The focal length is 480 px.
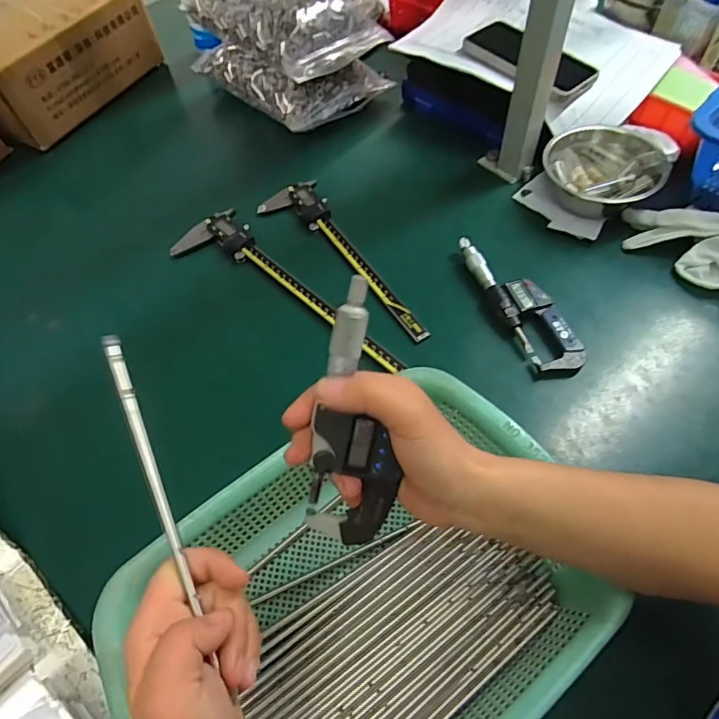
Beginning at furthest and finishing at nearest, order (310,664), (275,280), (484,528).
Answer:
(275,280), (310,664), (484,528)

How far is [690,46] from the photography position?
625 millimetres

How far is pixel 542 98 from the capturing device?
525mm

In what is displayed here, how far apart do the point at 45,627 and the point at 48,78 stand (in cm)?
69.5

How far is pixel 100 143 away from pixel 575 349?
753 mm

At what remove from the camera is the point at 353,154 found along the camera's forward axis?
0.687 meters

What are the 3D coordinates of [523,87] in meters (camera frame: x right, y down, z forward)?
(0.174, -0.284, 0.519)

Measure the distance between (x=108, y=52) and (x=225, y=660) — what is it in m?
0.845

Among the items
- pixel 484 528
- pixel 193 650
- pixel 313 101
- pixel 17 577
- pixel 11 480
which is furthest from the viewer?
pixel 313 101

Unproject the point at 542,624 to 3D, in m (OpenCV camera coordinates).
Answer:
(0.126, 0.183, 0.312)

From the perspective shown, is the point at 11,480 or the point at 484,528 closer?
the point at 484,528

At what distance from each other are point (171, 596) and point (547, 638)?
0.236 meters

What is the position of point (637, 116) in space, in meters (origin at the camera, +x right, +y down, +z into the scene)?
(0.354, -0.306, 0.620)

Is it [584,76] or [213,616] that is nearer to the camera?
[213,616]

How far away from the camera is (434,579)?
33.5cm

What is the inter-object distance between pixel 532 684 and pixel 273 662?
17.3cm

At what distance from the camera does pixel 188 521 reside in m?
0.314

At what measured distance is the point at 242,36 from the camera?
646 mm

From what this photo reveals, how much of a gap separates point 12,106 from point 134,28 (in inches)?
9.03

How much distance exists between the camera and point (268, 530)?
368mm

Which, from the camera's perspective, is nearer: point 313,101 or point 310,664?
point 310,664

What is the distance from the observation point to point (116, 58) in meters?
0.756

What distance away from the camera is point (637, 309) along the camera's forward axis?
1.569ft
